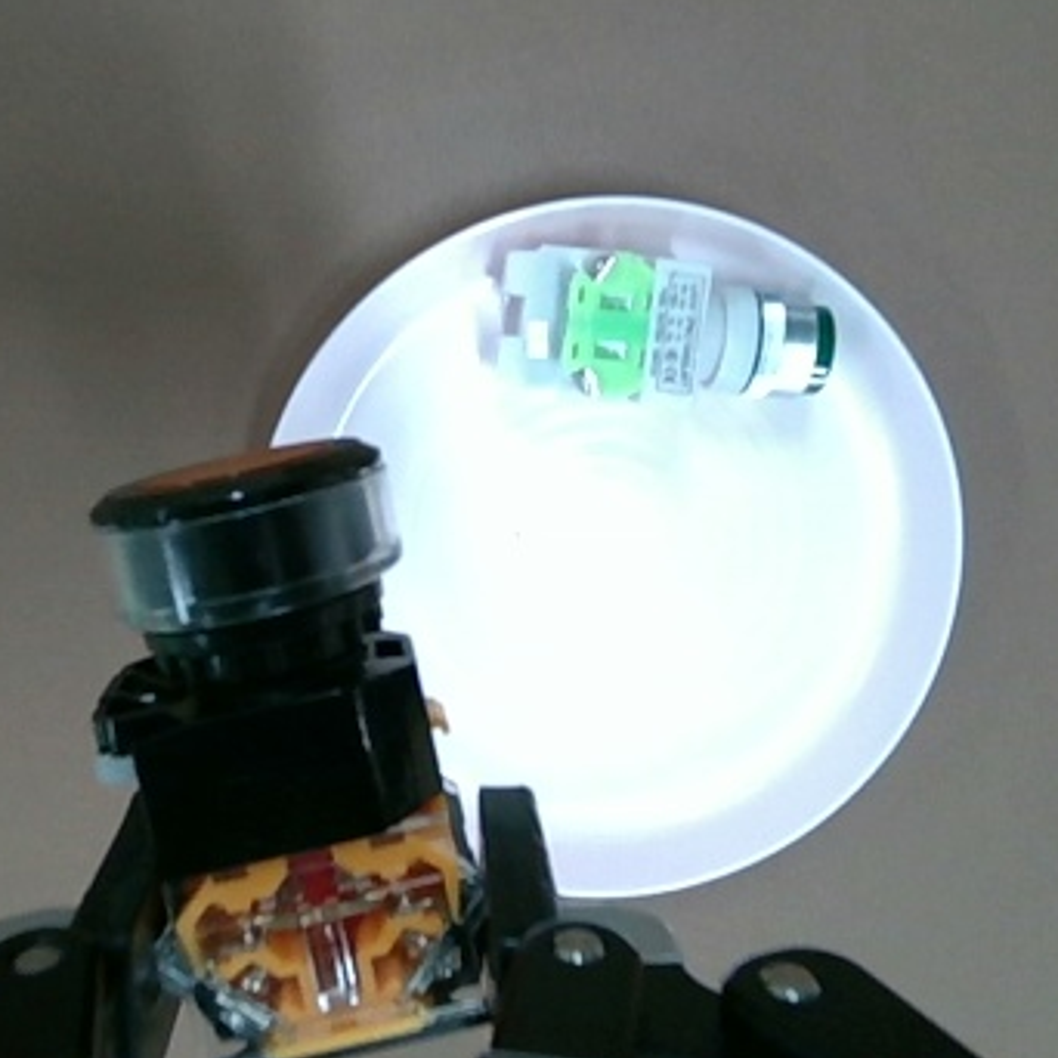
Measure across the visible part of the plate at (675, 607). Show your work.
Physical size: about 18.2 cm
Opposite edges: (503, 217), (813, 827)
Size in the image = sqrt((813 - 503)^2 + (827 - 217)^2) = 684 px
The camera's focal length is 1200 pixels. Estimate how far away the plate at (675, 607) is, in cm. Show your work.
Depth = focal length * physical size / size in the image = 1200 * 18.2 / 684 = 31.9 cm
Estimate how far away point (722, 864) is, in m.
0.321
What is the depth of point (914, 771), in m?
0.337
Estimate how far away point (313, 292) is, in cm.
31.6
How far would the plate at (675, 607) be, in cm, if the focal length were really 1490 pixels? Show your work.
Depth = focal length * physical size / size in the image = 1490 * 18.2 / 684 = 39.6 cm
